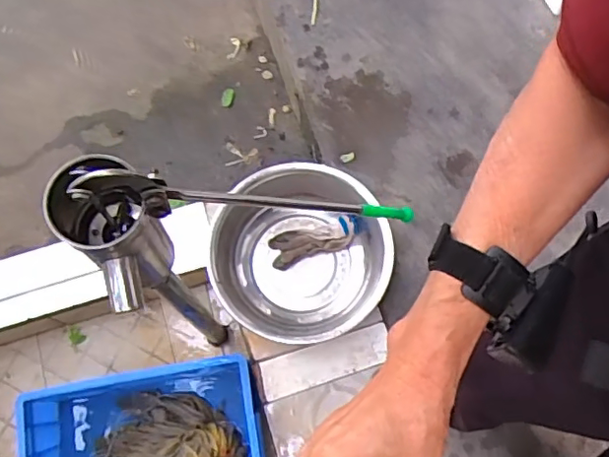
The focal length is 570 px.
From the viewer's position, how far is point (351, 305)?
1084 millimetres

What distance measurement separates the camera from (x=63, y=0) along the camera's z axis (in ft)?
4.882

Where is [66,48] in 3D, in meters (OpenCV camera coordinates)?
(-0.615, -0.465, 1.462)

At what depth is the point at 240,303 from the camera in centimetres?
109.0

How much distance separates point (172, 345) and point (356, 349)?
415 mm

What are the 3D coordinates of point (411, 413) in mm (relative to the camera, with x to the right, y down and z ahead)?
(61, 106, 323)

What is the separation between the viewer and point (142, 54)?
146.5 cm

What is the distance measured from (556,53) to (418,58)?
3.297 ft

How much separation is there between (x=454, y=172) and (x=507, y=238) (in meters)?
0.935

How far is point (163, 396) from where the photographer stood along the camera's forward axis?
47.11 inches

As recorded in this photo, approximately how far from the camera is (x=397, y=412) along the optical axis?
0.326 metres

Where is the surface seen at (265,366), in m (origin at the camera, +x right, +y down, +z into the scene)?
(-0.078, 0.277, 1.133)

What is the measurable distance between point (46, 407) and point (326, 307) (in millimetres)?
593

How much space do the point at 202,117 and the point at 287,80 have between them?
241mm

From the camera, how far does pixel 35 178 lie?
1387mm

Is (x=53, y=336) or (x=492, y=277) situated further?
(x=53, y=336)

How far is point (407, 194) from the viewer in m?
1.228

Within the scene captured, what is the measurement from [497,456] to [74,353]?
0.903 meters

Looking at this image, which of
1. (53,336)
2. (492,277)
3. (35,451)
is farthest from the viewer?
(53,336)

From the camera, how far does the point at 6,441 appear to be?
3.915ft

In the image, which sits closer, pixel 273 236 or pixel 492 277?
pixel 492 277

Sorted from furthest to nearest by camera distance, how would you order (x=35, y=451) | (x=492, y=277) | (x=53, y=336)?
(x=53, y=336), (x=35, y=451), (x=492, y=277)
